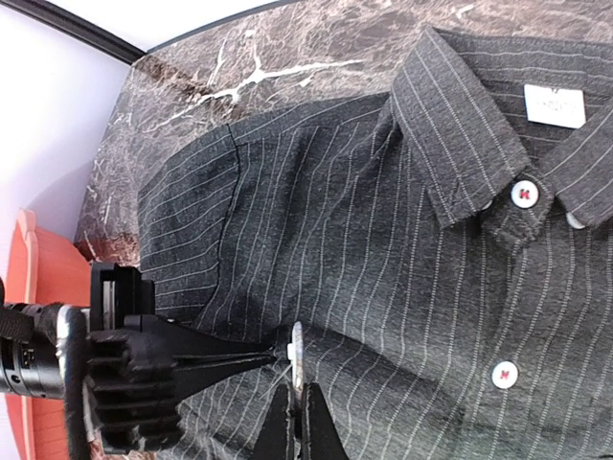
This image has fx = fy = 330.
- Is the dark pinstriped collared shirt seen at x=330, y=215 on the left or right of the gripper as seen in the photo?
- right
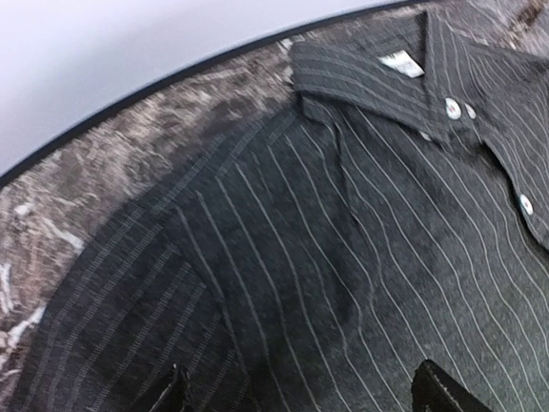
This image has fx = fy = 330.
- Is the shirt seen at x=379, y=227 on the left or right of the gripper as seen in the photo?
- right
